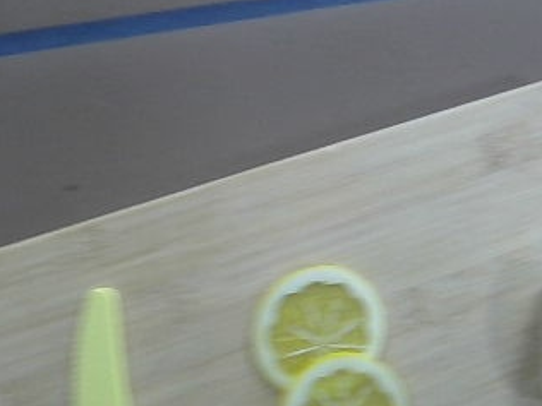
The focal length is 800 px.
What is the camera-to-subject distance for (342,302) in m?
0.360

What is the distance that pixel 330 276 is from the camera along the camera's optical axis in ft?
1.181

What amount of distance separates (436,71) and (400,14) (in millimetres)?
33

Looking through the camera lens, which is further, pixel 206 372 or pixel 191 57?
pixel 191 57

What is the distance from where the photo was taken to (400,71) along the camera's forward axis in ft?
1.290

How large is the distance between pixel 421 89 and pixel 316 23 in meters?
0.061

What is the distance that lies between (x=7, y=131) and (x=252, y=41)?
11.9cm

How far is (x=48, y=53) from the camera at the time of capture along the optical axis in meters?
0.349

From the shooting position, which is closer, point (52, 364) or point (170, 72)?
point (52, 364)

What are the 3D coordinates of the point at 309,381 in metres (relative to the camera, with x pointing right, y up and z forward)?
(0.017, -0.078, 0.351)

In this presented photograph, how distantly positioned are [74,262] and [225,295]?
0.219 feet

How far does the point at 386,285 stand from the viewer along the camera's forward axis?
36.8 centimetres

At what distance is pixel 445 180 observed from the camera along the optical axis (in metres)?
0.380

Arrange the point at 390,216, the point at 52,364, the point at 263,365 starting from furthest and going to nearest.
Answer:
the point at 390,216, the point at 263,365, the point at 52,364

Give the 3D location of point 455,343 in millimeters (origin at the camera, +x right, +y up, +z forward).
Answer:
(85, -65, 375)

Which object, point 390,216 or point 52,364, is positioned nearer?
point 52,364

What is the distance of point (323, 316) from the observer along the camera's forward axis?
0.357 metres

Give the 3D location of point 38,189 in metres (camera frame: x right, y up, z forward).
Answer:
(-0.101, 0.006, 0.342)

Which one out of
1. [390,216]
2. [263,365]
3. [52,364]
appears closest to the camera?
[52,364]

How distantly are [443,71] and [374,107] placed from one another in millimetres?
41

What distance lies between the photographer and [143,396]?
1.100 feet

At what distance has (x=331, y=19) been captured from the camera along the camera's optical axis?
1.268 ft
